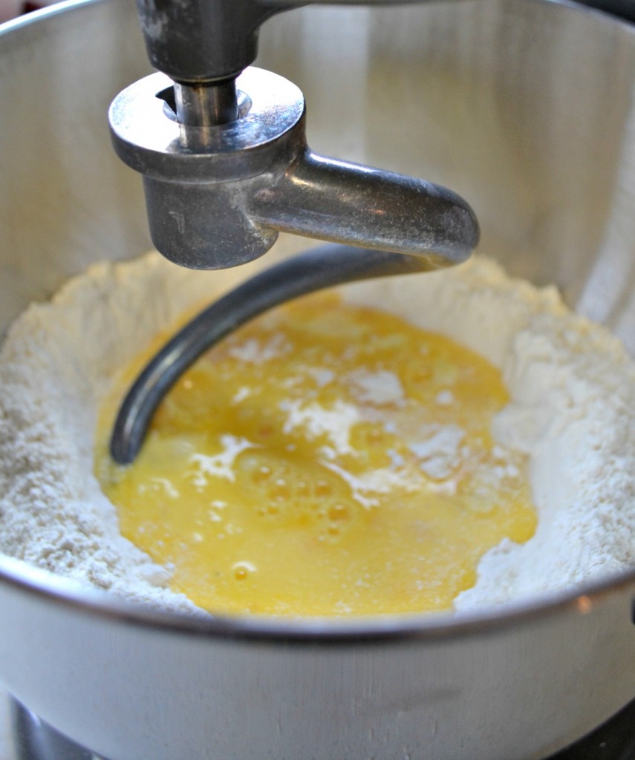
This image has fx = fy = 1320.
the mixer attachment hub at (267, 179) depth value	307 mm.
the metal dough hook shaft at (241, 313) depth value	396 mm.
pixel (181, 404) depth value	408 mm.
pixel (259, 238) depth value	318 mm.
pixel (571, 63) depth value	399 mm.
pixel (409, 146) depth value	436 mm.
